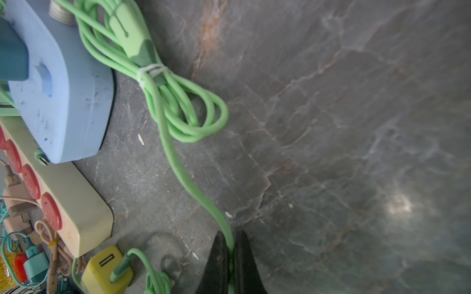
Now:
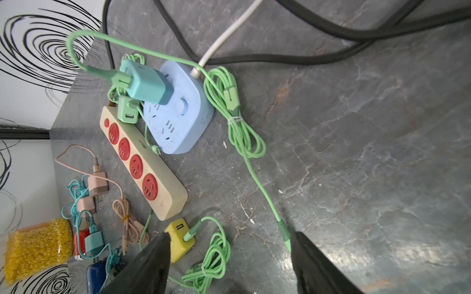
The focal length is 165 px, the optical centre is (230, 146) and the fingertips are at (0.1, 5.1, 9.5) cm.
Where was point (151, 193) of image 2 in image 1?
[53, 221]
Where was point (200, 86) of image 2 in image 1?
[73, 37]
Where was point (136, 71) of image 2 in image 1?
out of view
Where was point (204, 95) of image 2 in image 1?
[83, 51]
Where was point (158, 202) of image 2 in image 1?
[65, 234]
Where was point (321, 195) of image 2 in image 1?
[293, 224]
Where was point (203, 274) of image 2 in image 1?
out of view
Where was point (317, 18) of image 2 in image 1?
out of view
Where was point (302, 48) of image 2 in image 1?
out of view
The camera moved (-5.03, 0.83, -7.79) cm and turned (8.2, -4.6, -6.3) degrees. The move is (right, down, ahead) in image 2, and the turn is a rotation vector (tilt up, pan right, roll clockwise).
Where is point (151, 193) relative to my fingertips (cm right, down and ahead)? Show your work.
Match in image 1: (53, 221)
Lens distortion: small
Corrected for the turn = (53, 221) rotated by (-8.2, 4.6, 6.3) degrees = (61, 224)
Parallax in x = 61 - 151 = -90 px
Pixels from centre = 61 - 230 = -169 px
Depth = (focal length * move right - pixels from centre * move ahead) / parallax = (165 * (-5.03) - (-169) * (-7.79)) / (-90) = (-829.95 - 1316.51) / (-90) = -2146.46 / (-90) = 23.8 cm
Right of the camera: about -11.4 cm
Down from the camera: about 6.3 cm
Offset = (right, down, depth) - fingertips = (-11.4, 6.3, 23.8) - (0.1, 5.1, 9.5) = (-11.5, 1.2, 14.3) cm
Is that point where the fingertips would close? no
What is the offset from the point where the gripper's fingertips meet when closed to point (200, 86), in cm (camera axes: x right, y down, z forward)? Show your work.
Match in image 1: (73, 37)
Lens distortion: small
Corrected for the turn = (73, 37) rotated by (-8.2, 4.6, 6.3) degrees = (117, 60)
Parallax in x = 117 - 200 = -83 px
Pixels from centre = 117 - 230 = -113 px
Depth = (focal length * move right - pixels from centre * move ahead) / parallax = (165 * (-5.03) - (-113) * (-7.79)) / (-83) = (-829.95 - 880.27) / (-83) = -1710.22 / (-83) = 20.6 cm
Right of the camera: about -3.7 cm
Down from the camera: about -6.9 cm
Offset = (right, down, depth) - fingertips = (-3.7, -6.9, 20.6) - (0.1, 5.1, 9.5) = (-3.8, -12.0, 11.1) cm
Is that point where the fingertips would close? no
